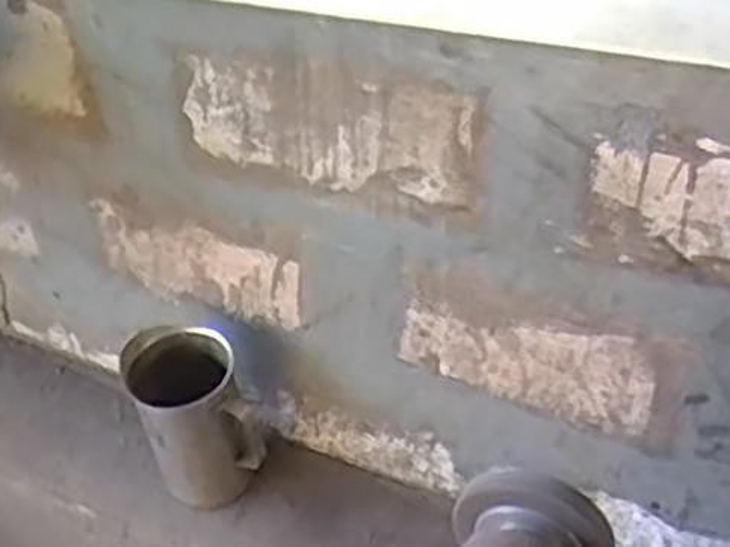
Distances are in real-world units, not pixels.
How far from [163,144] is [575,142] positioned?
18.44 inches

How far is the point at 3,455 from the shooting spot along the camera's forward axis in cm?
129.5

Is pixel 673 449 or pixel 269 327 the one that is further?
pixel 269 327

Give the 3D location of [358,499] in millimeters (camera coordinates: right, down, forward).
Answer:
(-7, 275, 1183)

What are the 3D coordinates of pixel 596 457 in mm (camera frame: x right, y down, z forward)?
(243, 193, 1024)

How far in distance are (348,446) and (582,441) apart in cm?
31.1

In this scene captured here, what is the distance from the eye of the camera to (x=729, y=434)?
92.3 cm

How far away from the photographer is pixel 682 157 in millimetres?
803

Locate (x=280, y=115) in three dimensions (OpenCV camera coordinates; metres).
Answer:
(-0.085, -0.159, 0.979)

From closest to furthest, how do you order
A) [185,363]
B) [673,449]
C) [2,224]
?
[673,449] → [185,363] → [2,224]

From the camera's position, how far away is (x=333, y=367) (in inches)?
45.20

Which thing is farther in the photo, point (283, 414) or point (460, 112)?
point (283, 414)

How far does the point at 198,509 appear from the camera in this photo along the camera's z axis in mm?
1194

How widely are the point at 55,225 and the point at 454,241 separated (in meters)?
0.567

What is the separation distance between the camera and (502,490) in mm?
621

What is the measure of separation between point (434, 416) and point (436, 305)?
6.11 inches

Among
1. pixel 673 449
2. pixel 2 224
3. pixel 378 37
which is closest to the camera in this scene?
pixel 378 37

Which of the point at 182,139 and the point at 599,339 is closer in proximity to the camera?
the point at 599,339

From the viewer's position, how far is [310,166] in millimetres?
992

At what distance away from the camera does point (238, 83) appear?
3.221ft

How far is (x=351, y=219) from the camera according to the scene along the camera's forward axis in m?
1.007

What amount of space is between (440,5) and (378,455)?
0.603 meters

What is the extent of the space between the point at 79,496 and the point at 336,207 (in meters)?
0.537
